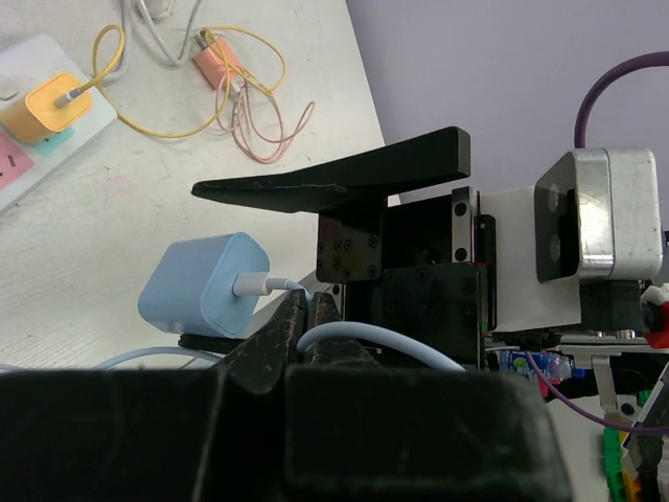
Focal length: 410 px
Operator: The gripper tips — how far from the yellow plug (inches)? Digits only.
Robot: 9.3
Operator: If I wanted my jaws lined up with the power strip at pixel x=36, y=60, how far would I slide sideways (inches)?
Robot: 8.3 to the left
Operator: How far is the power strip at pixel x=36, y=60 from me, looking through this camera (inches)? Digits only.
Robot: 11.8
